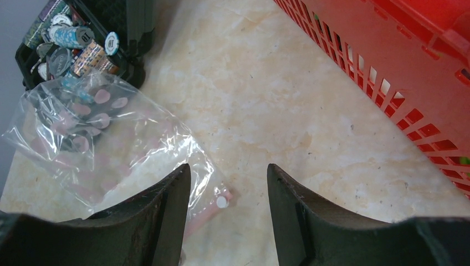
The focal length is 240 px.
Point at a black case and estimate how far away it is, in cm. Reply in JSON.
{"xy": [97, 11], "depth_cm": 46.1}
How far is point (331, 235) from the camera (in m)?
0.055
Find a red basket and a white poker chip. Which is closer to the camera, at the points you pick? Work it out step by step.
Red basket: at (396, 41), depth ~ 13.0 cm
White poker chip: at (111, 42), depth ~ 41.2 cm
Compare the depths: 13.0 < 41.2
Closer to the camera: red basket
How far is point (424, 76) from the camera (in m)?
0.131
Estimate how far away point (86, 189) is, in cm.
45.5
